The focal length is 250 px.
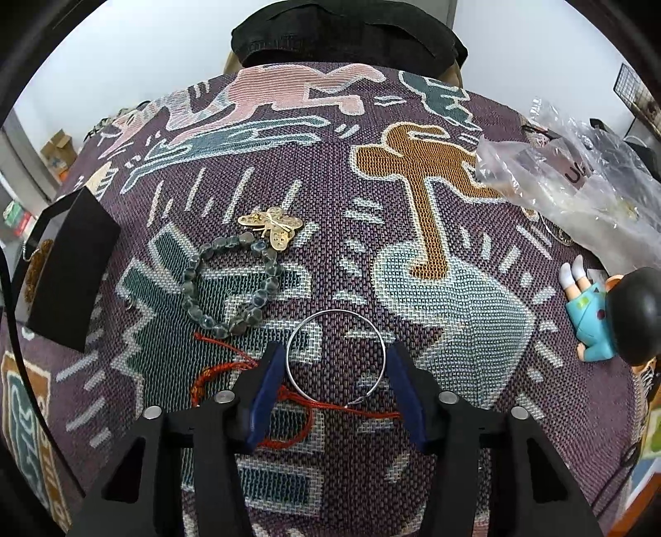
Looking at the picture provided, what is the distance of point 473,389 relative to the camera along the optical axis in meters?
0.113

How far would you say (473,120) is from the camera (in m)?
0.240

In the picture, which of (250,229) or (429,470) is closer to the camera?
(429,470)

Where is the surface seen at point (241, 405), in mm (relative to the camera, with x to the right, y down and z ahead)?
(-29, 37, 68)

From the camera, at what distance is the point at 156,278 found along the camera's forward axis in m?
0.142

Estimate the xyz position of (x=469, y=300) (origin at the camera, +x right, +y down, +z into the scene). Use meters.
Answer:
(0.080, 0.010, 0.136)

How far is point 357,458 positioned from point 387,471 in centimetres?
1.6

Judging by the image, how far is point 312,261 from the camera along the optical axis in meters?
0.147

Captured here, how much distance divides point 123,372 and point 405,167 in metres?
0.255

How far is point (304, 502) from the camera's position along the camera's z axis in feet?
0.286

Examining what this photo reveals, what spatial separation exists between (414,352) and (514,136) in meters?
0.324

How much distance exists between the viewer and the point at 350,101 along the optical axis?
0.806ft

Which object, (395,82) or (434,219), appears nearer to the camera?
(434,219)

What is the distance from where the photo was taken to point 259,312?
0.133 metres

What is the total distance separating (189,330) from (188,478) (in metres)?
0.086

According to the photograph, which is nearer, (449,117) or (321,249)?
(321,249)

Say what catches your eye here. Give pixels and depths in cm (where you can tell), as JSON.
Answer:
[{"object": "silver bangle", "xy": [337, 357]}, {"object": "woven cloth", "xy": [455, 289], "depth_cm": 14.0}]

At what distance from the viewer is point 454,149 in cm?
20.3
